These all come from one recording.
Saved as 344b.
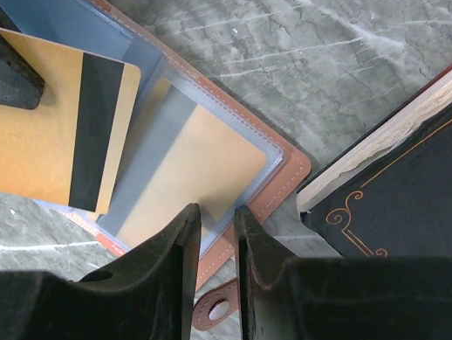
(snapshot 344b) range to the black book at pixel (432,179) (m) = 0.114
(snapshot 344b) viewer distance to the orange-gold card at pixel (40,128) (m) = 0.130
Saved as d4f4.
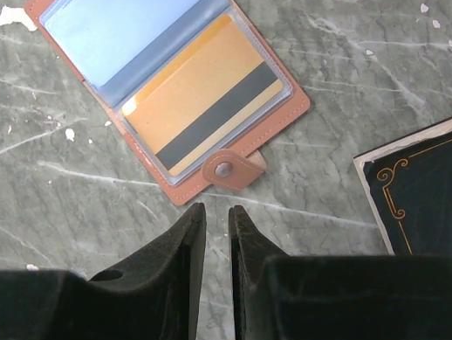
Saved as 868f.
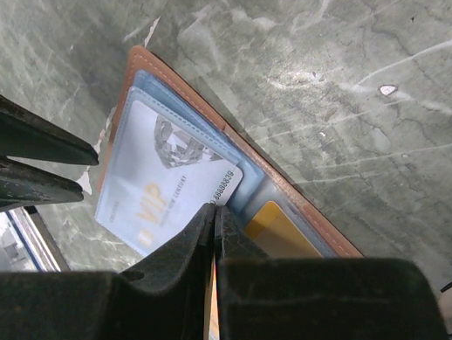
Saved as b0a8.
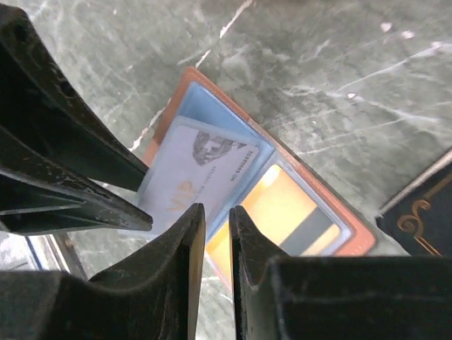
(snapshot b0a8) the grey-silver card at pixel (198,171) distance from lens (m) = 0.201
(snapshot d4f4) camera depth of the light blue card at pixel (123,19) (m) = 0.203
